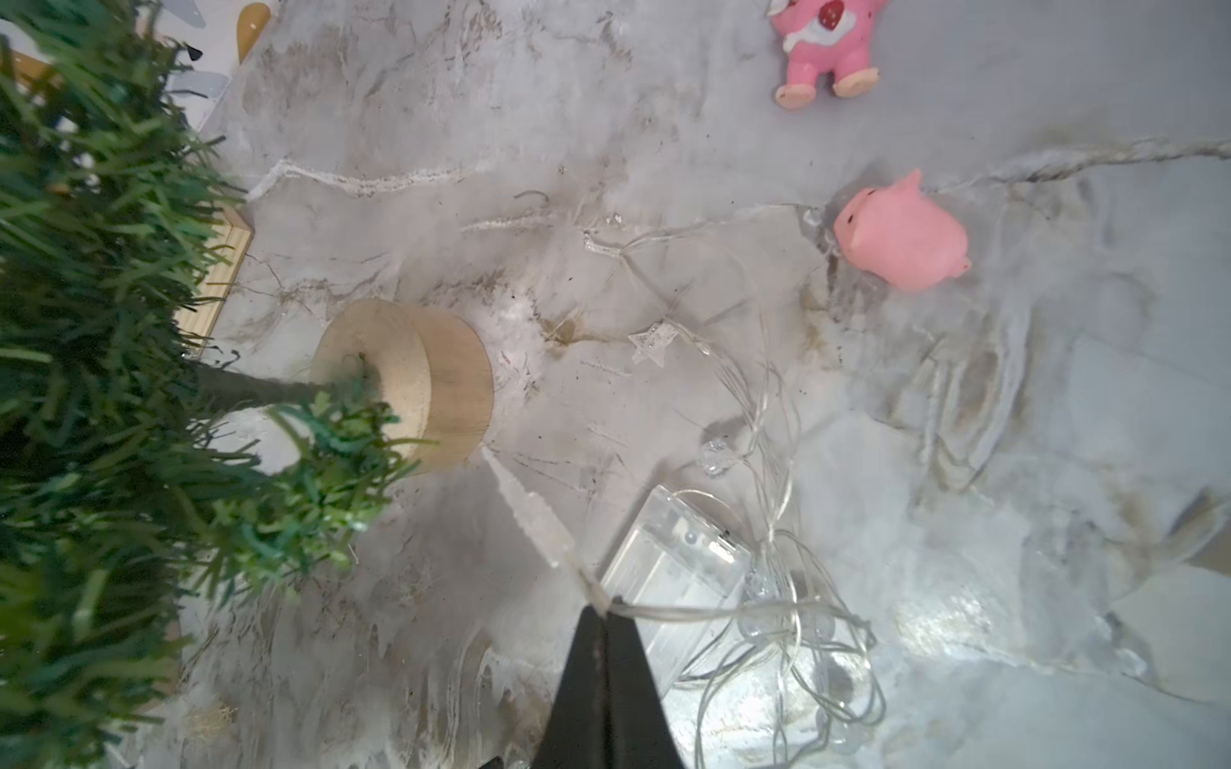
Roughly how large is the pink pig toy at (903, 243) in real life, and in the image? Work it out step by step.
Actual size: about 3.9 cm
Endpoints: (882, 186), (921, 289)
Size in pixels = sqrt((921 - 882)^2 + (289 - 186)^2) = 110 px
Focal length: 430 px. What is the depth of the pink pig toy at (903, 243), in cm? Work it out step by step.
Distance = focal length * actual size / size in pixels = 430 * 3.9 / 110 = 15.2 cm
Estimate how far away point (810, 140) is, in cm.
19.6
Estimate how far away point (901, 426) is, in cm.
17.9
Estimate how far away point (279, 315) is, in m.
0.34
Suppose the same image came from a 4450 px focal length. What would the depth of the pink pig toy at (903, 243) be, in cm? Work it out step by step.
Distance = focal length * actual size / size in pixels = 4450 * 3.9 / 110 = 157.8 cm
